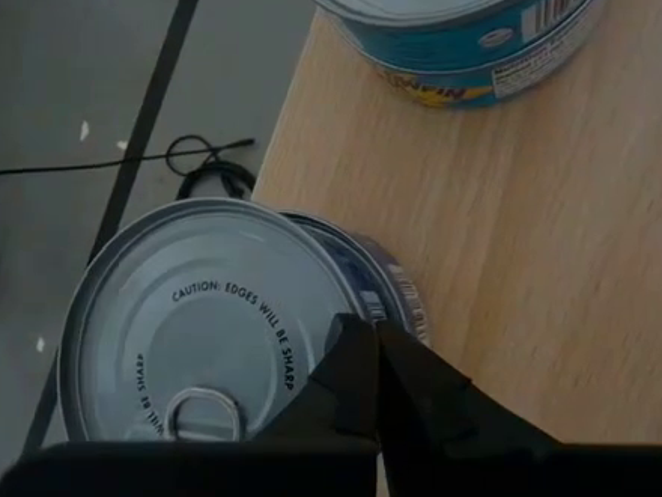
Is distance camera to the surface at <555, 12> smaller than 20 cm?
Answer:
Yes.
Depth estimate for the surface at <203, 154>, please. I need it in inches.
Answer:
The distance between the lens and the surface at <203, 154> is 54.2 in.
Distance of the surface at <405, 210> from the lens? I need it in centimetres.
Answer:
Along the camera's viewing axis, the surface at <405, 210> is 16.2 cm out.
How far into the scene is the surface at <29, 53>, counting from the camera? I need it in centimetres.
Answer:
The distance between the lens and the surface at <29, 53> is 164.4 cm.
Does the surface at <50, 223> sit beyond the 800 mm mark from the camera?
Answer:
Yes.
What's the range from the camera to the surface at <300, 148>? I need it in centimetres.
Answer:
In this image, the depth of the surface at <300, 148> is roughly 17.8 cm.
